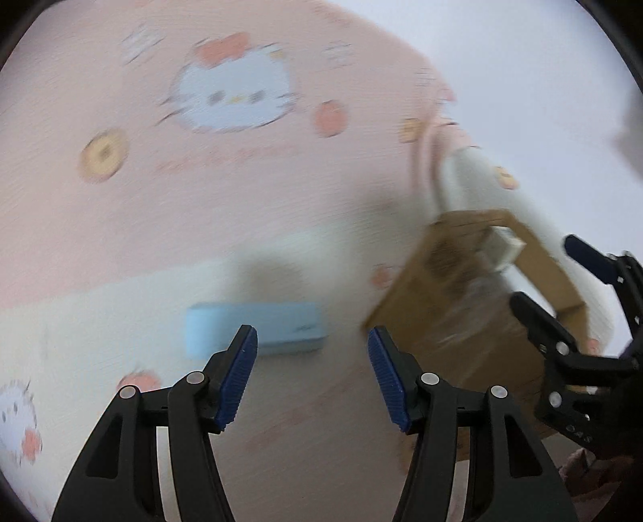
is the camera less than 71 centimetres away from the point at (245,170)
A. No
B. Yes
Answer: B.
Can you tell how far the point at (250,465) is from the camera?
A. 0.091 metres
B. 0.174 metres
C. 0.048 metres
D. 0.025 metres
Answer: B.
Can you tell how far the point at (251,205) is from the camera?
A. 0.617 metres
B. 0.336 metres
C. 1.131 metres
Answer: B.
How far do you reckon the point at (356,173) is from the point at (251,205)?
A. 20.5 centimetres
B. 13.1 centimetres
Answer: A.
